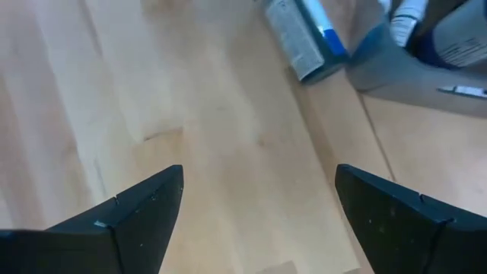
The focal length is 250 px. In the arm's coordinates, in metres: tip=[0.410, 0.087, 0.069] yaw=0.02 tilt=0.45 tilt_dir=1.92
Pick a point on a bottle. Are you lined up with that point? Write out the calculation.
Bottle: at (409, 12)
Where the gripper would land: (273, 169)
Error right in the picture ≈ 0.090 m
Error up in the picture ≈ 0.104 m
Picture right, in the arm's axes = (cos(yaw), sin(yaw)) = (cos(0.02), sin(0.02)) = (1.000, 0.020)
Picture up, in the arm's axes = (-sin(yaw), cos(yaw)) = (-0.020, 1.000)
Move = error right × picture right + error up × picture up = 0.090 × (1.000, 0.020) + 0.104 × (-0.020, 1.000) = (0.088, 0.106) m
Goal = tip + move = (0.410, 0.087) + (0.088, 0.106) = (0.498, 0.193) m
Distance to move = √(0.088² + 0.106²) = 0.138 m
Lined up (within 0.02 m)? 0.138 ≥ 0.02, so no
